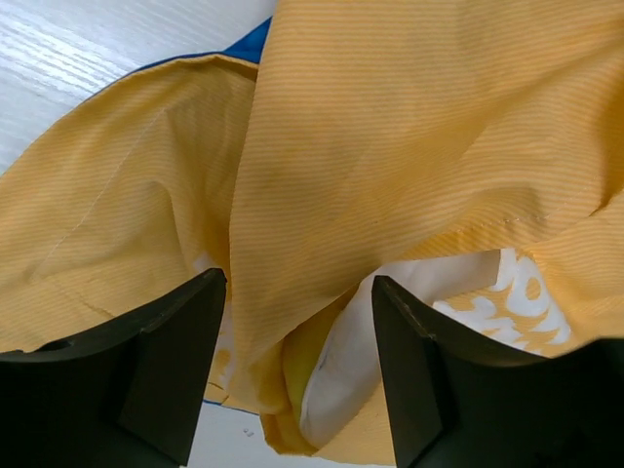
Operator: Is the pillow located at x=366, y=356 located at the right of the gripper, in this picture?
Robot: yes
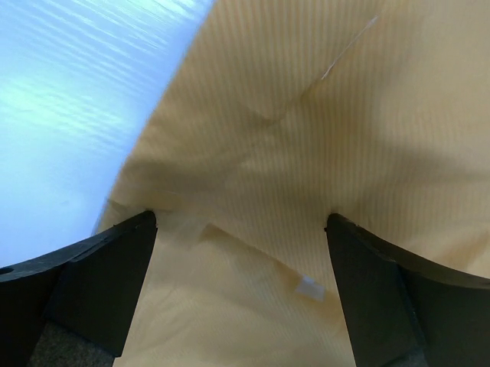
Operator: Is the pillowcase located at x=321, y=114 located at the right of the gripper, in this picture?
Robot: yes
